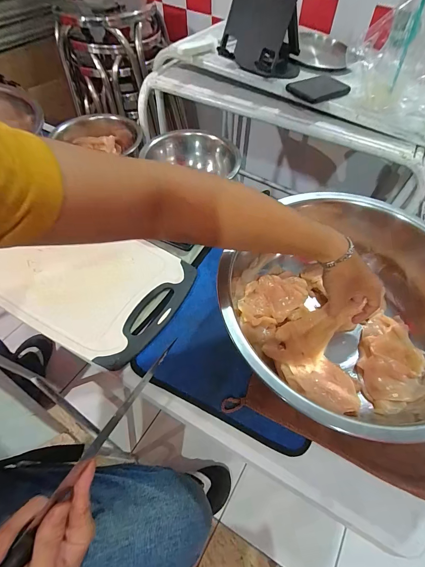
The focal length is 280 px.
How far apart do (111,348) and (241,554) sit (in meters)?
0.651

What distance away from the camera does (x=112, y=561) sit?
0.922ft

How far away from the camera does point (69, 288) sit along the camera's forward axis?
19.86 inches

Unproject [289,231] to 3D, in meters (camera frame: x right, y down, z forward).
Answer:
(0.087, -0.054, 0.301)

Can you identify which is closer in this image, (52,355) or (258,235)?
(258,235)

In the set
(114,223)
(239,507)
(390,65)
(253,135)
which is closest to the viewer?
(114,223)

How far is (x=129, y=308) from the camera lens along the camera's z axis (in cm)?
47.5

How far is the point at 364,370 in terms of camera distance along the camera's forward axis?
395 millimetres

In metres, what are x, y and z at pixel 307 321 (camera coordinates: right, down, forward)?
(0.159, 0.066, 0.441)

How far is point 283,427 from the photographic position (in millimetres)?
362

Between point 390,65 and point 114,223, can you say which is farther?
point 390,65

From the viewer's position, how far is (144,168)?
0.255m

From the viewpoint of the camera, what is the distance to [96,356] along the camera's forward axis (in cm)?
42.5

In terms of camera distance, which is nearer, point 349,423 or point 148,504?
point 349,423

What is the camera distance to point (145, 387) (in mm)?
403

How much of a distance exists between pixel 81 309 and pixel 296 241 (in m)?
0.364

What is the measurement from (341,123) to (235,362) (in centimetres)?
51.7

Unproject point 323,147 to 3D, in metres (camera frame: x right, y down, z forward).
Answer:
(0.426, -0.498, 1.043)

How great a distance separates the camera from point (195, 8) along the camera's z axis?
3.281ft

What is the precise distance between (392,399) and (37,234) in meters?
0.444

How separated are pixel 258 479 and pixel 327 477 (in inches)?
19.50

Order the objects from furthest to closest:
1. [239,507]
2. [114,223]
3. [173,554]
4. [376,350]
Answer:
[239,507] → [376,350] → [173,554] → [114,223]

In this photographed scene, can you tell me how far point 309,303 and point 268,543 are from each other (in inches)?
25.58
